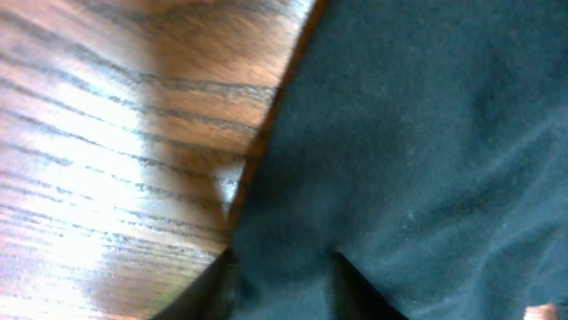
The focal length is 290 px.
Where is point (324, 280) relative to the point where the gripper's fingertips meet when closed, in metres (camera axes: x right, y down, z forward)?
(0.014, 0.006, 0.001)

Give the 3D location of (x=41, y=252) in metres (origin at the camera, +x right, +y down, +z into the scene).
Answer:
(-0.071, 0.026, 0.083)

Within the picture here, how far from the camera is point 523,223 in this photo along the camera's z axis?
0.096 metres

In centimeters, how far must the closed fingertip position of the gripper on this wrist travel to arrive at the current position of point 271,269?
0.6

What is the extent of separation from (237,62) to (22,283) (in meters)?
0.096

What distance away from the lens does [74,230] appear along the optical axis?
80mm

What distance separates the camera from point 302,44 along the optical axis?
6.0 cm

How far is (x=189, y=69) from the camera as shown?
2.38 inches

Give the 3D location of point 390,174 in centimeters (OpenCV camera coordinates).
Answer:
(2.8, 0.4, 7.7)

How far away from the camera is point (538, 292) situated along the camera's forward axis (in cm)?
12.4

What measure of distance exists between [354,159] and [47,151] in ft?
0.240

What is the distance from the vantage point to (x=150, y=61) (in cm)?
5.8

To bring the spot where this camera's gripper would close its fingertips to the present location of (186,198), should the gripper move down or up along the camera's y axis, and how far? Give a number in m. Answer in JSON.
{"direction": "up", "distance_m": 0.023}

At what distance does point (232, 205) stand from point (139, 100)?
37mm

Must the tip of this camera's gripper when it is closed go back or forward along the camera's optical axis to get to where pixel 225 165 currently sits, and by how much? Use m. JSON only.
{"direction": "back", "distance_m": 0.020}

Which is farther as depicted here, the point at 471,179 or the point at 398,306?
the point at 398,306

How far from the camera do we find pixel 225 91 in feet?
0.211

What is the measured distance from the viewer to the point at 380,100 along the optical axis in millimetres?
67

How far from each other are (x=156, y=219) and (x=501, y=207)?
0.332 ft

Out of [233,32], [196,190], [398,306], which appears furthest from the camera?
[398,306]

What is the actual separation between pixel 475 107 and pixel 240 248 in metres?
0.074

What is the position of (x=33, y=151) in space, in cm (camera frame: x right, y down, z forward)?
(-5.8, -0.2, 6.5)

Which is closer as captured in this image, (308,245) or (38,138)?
(38,138)

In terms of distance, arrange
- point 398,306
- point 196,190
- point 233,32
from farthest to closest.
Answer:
point 398,306 > point 196,190 > point 233,32

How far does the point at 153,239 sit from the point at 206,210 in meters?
0.020

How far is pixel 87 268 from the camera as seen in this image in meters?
0.089

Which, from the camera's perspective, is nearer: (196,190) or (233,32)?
(233,32)
